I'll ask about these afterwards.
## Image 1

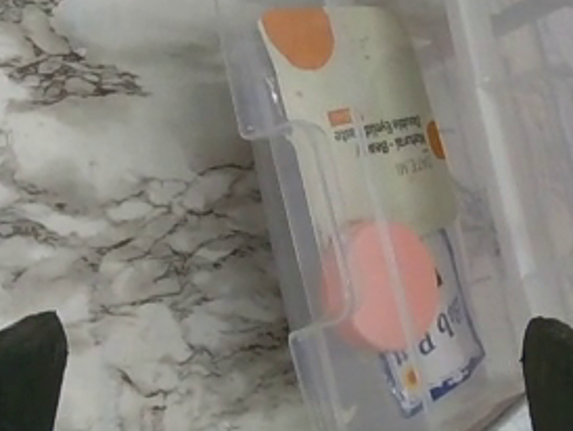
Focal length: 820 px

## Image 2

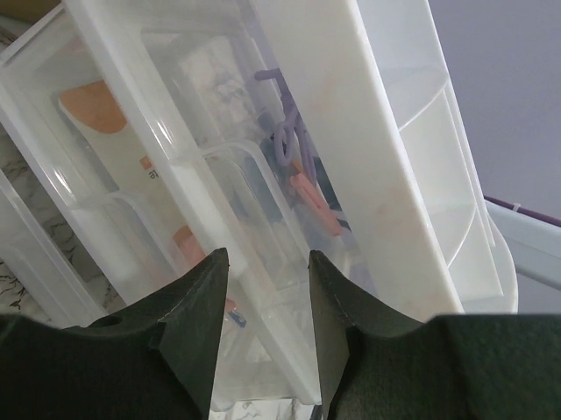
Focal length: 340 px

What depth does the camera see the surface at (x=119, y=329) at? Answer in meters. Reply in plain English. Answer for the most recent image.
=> The z-distance from the camera to the surface at (x=119, y=329) is 0.065 m.
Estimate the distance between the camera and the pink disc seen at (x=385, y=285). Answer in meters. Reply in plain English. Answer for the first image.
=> Relative to the camera, the pink disc seen at (x=385, y=285) sits at a depth of 0.346 m.
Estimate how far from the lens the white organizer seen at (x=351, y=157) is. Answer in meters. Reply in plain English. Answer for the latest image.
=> The white organizer seen at (x=351, y=157) has a depth from the camera of 0.119 m.
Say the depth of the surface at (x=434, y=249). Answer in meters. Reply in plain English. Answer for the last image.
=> The surface at (x=434, y=249) lies at roughly 0.126 m from the camera.
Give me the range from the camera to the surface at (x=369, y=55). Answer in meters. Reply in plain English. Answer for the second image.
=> The distance from the camera to the surface at (x=369, y=55) is 0.106 m.
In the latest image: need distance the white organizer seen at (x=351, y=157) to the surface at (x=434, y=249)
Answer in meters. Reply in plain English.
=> A straight line from the white organizer seen at (x=351, y=157) to the surface at (x=434, y=249) would be 0.046 m long.
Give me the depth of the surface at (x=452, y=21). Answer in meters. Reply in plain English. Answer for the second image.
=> The range from the camera to the surface at (x=452, y=21) is 0.504 m.
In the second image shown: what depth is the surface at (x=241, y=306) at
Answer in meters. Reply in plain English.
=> The surface at (x=241, y=306) lies at roughly 0.165 m from the camera.
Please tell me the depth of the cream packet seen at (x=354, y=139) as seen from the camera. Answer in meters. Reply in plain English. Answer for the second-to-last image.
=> The z-distance from the camera to the cream packet seen at (x=354, y=139) is 0.350 m.
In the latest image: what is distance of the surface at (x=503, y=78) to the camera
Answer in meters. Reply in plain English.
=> The estimated depth of the surface at (x=503, y=78) from the camera is 0.501 m.
